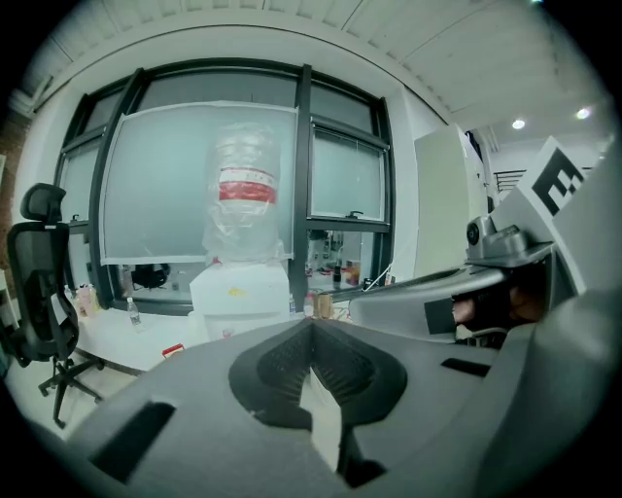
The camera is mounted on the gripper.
Find the dispenser. Give the pixel, then the depth in inches.
(x=242, y=292), 15.2 inches
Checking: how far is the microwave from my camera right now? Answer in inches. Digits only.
not in this picture
